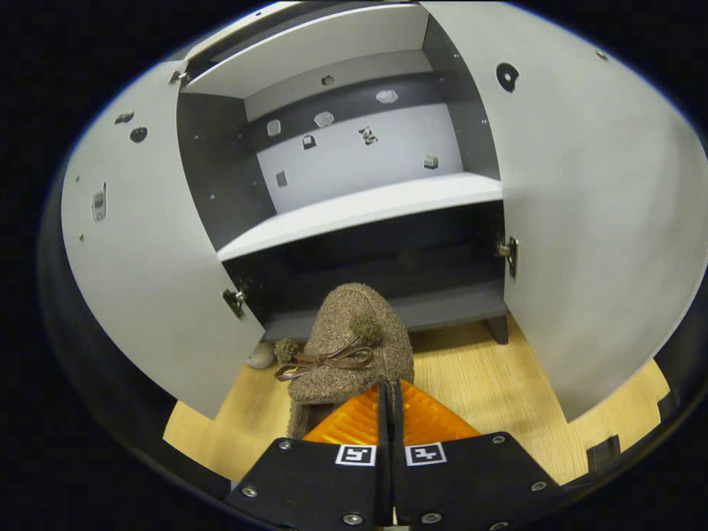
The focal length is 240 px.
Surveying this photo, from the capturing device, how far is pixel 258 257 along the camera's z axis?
0.506 meters

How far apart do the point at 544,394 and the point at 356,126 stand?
0.745 metres

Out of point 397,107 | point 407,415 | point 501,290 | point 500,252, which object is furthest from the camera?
point 397,107

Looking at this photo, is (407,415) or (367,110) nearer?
(407,415)

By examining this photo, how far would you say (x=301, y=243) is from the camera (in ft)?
2.092

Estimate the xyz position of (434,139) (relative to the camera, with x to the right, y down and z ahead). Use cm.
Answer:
(17.7, -34.4, 45.8)

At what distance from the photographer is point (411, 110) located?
429 mm

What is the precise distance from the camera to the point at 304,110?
46.5 cm

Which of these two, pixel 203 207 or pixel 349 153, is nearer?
pixel 203 207

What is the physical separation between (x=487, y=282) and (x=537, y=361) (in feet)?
0.680

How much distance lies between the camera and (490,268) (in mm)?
419

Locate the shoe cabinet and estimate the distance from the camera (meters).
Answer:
[355,214], 0.322 meters

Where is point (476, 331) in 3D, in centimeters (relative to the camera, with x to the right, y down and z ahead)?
(25.6, 16.0, 43.0)

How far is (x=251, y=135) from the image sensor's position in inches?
20.08

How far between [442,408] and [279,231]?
35.2 cm

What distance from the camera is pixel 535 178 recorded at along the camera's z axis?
0.537ft

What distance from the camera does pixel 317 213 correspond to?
0.415m

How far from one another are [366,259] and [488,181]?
0.385 metres
